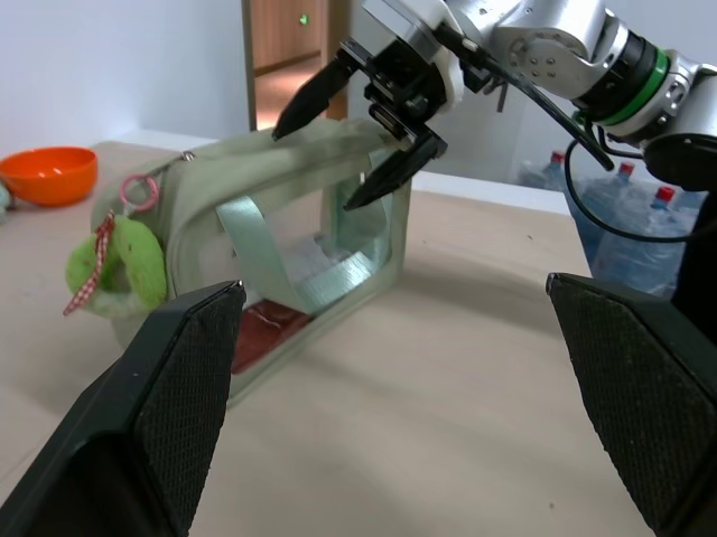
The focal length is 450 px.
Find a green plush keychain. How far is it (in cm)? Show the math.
Pixel: (123, 285)
Endpoints: (115, 318), (118, 216)
Span in pixels = √((118 − 115)² + (318 − 216)²) = 102 px
Real span ≈ 5.7 cm
Distance = focal length × real span / span in pixels = 450 × 5.7 / 102 = 25.1 cm
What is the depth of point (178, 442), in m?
0.07
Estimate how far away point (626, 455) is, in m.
0.07
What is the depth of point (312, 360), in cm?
35.1
